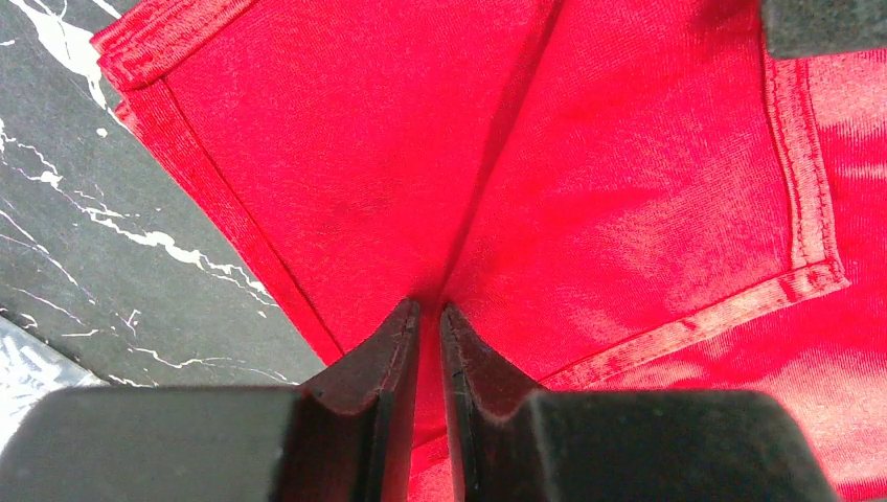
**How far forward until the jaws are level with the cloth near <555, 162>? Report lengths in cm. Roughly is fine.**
1

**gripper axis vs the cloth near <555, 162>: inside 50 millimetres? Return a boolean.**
False

